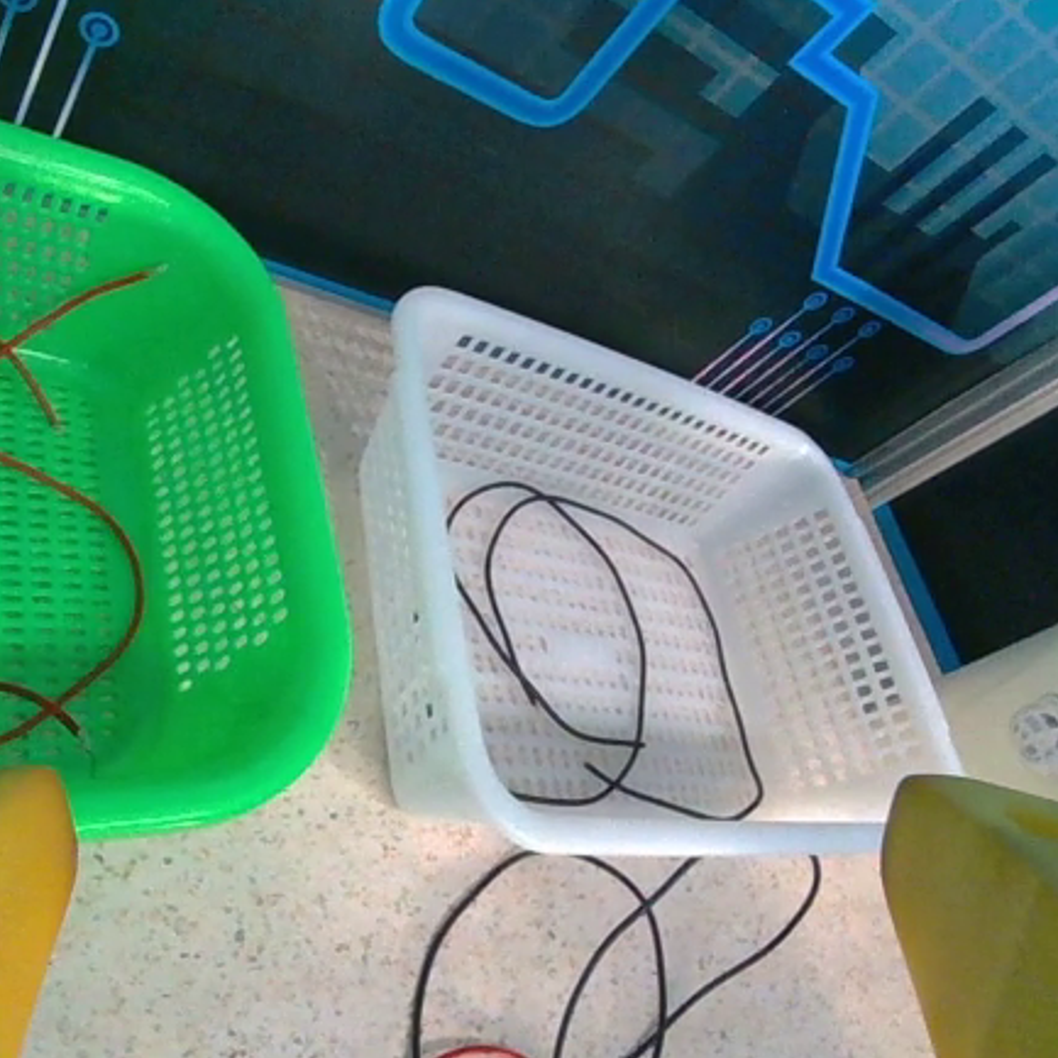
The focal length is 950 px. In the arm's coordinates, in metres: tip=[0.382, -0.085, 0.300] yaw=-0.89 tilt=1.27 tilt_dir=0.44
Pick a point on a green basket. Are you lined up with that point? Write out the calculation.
Green basket: at (252, 621)
Spot straight below the gripper: left of the image
Gap right in the image ≈ 0.057 m
Gap up in the image ≈ 0.153 m
Image right, in the arm's axes = (cos(yaw), sin(yaw)) = (cos(-0.89), sin(-0.89)) = (0.629, -0.777)
Image up, in the arm's axes = (-sin(yaw), cos(yaw)) = (0.777, 0.629)
Move = gap right × image right + gap up × image up = 0.057 × (0.629, -0.777) + 0.153 × (0.777, 0.629) = (0.155, 0.052) m
New position = tip + move = (0.382, -0.085) + (0.155, 0.052) = (0.537, -0.033) m
Distance to move = √(0.155² + 0.052²) = 0.163 m
Lined up (within 0.02 m)? 0.163 ≥ 0.02, so no
